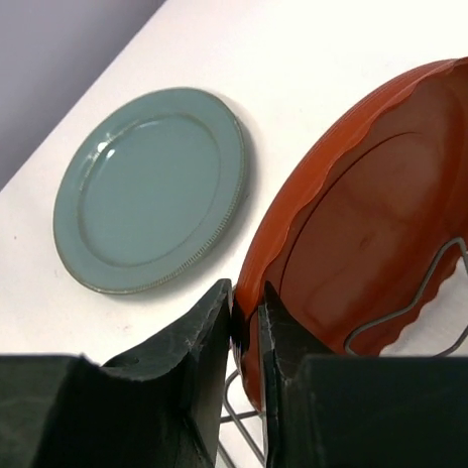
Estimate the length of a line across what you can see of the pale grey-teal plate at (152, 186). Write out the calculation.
Real size ≈ 21.9 cm
Opposite edges: (69, 272), (230, 111)
Size in pixels = sqrt((230 - 69)^2 + (272 - 111)^2) = 228 px
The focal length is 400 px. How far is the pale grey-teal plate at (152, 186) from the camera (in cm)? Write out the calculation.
Depth = focal length * real size / size in pixels = 400 * 21.9 / 228 = 38.4 cm
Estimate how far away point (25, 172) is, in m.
0.495
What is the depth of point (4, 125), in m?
0.510
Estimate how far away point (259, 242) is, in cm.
12.4
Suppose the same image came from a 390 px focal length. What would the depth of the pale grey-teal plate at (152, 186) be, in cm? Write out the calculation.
Depth = focal length * real size / size in pixels = 390 * 21.9 / 228 = 37.5 cm
